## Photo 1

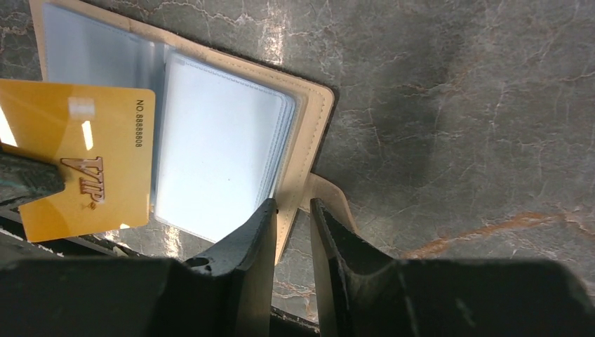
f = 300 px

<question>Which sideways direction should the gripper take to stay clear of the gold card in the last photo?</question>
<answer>right</answer>
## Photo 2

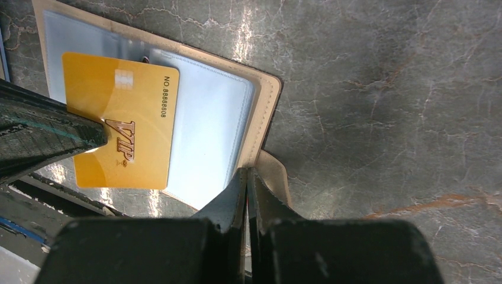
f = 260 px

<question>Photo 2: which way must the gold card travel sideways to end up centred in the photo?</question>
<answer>right</answer>
